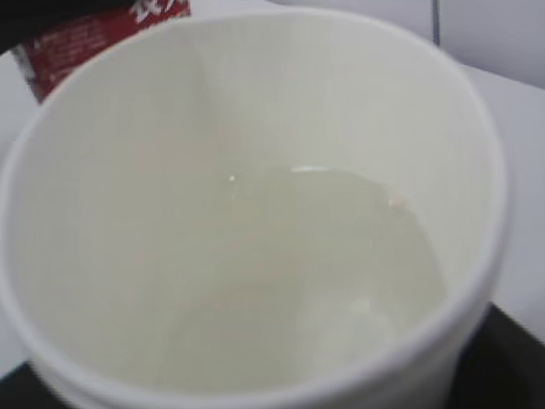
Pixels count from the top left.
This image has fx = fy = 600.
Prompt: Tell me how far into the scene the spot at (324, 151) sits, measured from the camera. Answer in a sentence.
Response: Along the camera's viewing axis, the spot at (324, 151) is 4.9 inches out.

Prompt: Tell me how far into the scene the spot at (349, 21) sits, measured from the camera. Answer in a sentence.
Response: Along the camera's viewing axis, the spot at (349, 21) is 4.0 inches out.

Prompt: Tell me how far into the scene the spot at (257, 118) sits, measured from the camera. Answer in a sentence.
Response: Along the camera's viewing axis, the spot at (257, 118) is 4.8 inches out.

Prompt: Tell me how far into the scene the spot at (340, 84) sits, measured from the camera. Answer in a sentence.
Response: Along the camera's viewing axis, the spot at (340, 84) is 4.4 inches out.

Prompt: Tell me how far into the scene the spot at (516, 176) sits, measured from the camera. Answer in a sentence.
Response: Along the camera's viewing axis, the spot at (516, 176) is 11.8 inches out.

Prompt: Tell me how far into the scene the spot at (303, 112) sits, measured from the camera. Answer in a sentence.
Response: Along the camera's viewing axis, the spot at (303, 112) is 4.7 inches out.

